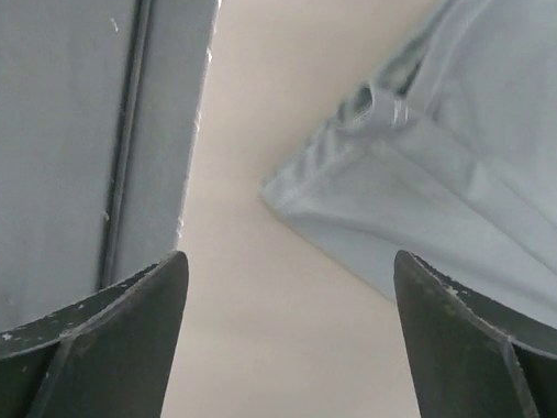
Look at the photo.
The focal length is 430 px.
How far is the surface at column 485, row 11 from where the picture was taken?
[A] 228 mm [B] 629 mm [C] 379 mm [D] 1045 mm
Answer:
A
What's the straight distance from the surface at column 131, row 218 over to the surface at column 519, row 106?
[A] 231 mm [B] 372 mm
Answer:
A
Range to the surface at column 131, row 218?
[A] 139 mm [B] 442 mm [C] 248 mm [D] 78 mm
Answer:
C
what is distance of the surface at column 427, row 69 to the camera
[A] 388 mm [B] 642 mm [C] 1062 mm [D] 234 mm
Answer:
D
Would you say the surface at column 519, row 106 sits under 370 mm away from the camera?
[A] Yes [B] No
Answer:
A
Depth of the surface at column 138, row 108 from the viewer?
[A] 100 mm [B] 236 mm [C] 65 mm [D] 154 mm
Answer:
B
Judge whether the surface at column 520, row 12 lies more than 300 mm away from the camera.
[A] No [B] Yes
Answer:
A
